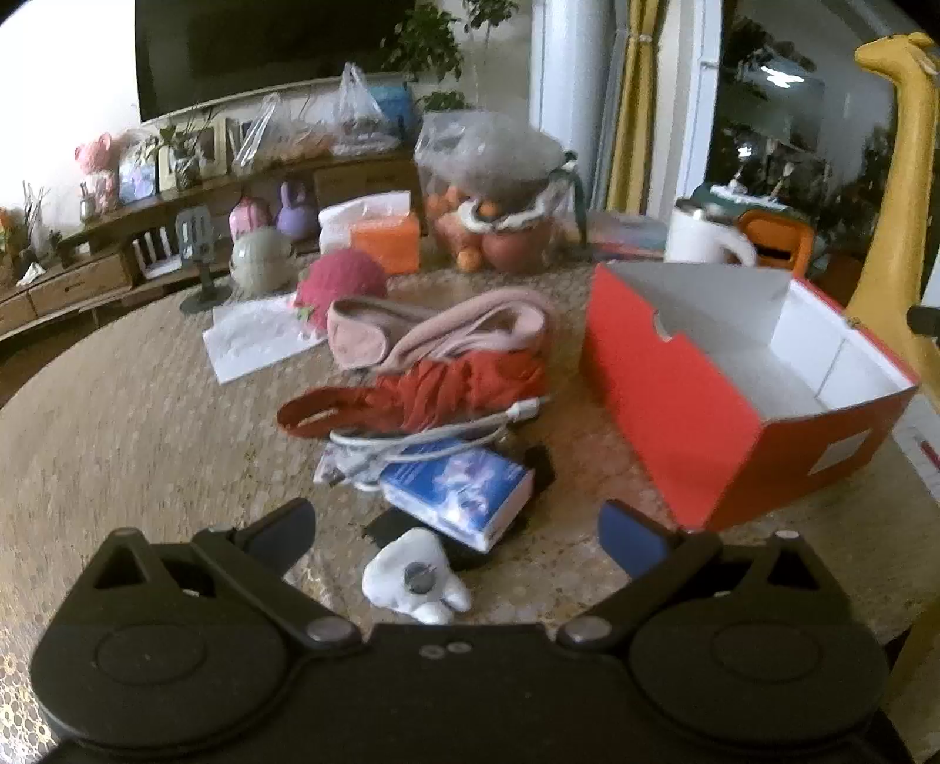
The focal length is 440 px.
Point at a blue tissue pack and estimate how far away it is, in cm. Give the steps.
Pixel: (468, 494)
Edge pixels: (407, 463), (515, 516)
Size in pixels = sqrt((515 - 407)^2 + (516 - 463)^2) = 120 px
Real size: about 6.9 cm
Depth = focal length * real size / size in pixels = 440 * 6.9 / 120 = 25.3 cm
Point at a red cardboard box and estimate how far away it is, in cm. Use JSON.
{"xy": [771, 383], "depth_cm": 39.1}
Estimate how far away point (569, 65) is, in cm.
131.2
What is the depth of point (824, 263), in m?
1.938
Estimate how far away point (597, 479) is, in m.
0.307
